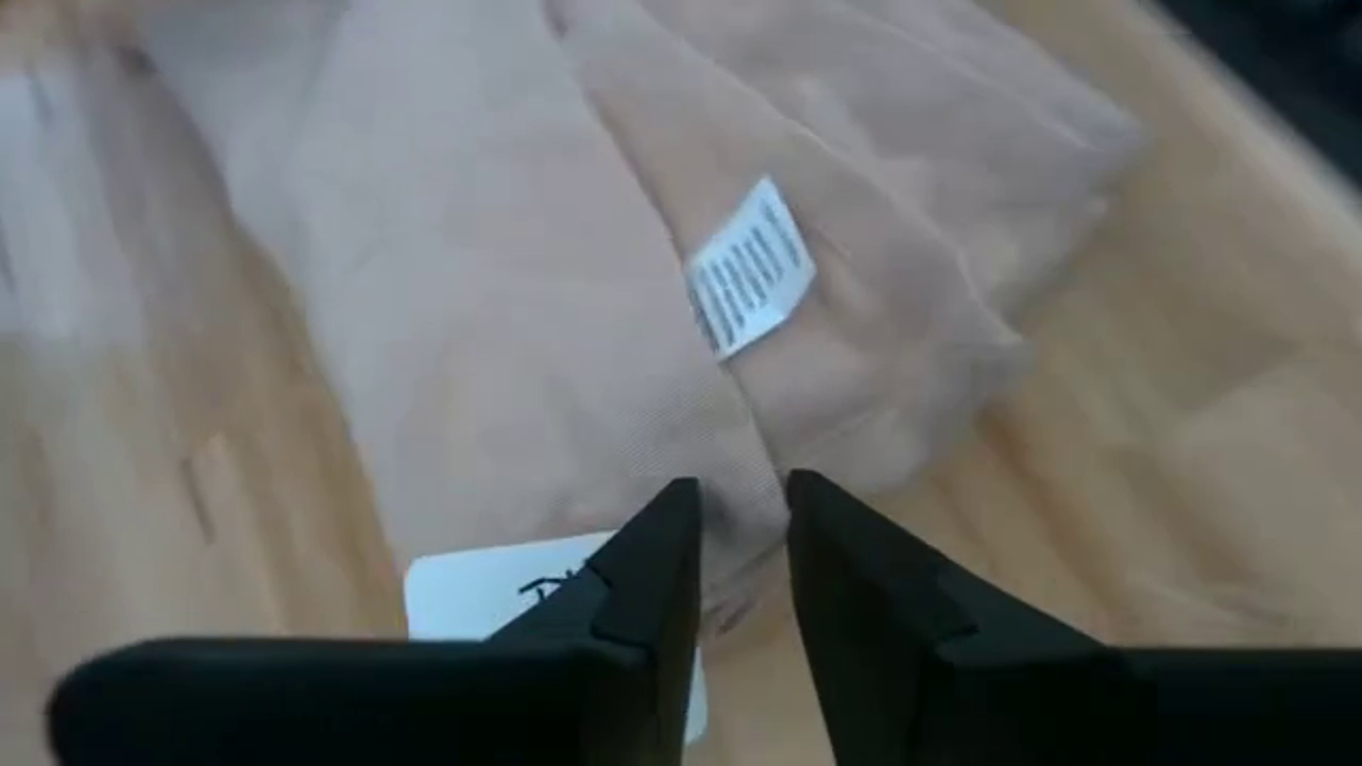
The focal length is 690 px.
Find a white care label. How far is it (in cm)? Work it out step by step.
Position in the image: (750, 264)
Endpoints: (692, 303), (799, 234)
Size in pixels = sqrt((799 - 692)^2 + (303 - 234)^2) = 127 px
Real size ≈ 2.3 cm
Depth = focal length * real size / size in pixels = 690 * 2.3 / 127 = 12.5 cm
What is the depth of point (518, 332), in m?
0.14
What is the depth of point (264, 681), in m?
0.03
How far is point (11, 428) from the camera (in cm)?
21.8
